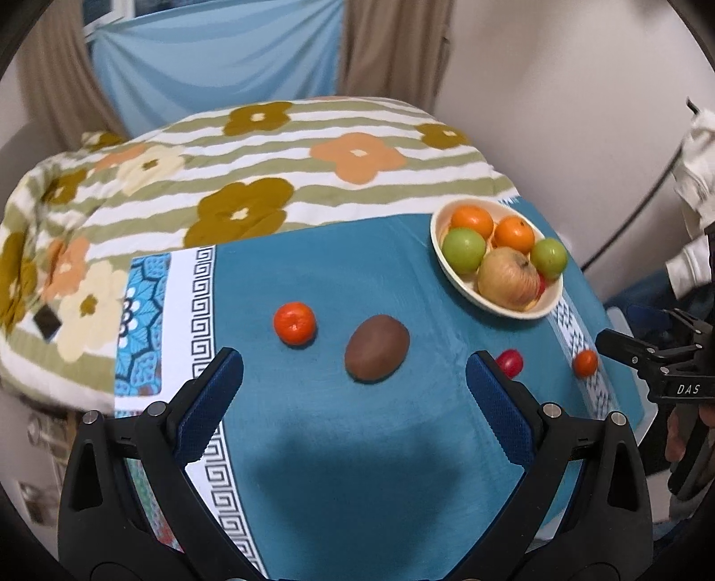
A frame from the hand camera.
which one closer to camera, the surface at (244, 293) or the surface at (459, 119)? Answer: surface at (244, 293)
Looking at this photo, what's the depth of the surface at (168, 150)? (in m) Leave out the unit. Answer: 0.73
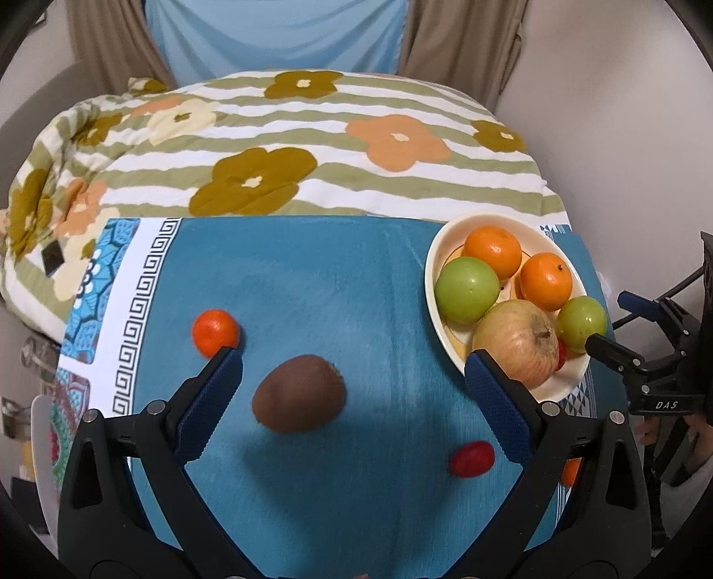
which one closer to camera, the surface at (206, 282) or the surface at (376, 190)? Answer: surface at (206, 282)
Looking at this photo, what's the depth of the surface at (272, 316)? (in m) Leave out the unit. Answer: 0.22
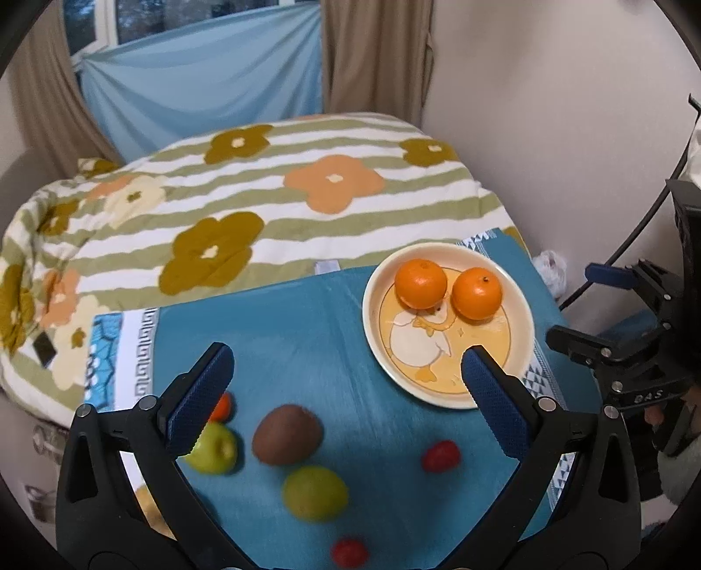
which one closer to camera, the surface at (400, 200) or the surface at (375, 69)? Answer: surface at (400, 200)
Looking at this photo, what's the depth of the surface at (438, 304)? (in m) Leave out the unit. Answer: 0.30
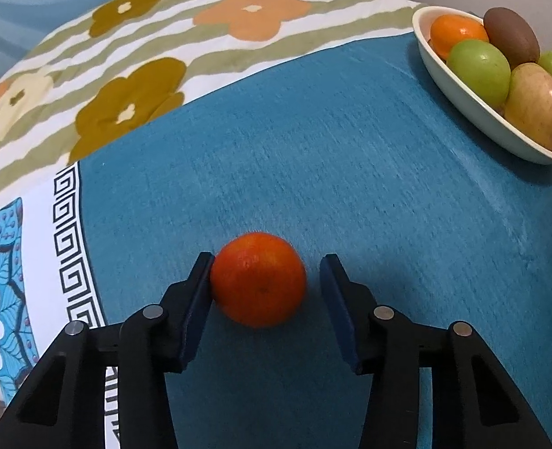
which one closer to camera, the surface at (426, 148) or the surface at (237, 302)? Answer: surface at (237, 302)
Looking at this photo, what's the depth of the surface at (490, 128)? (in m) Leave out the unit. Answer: 0.13
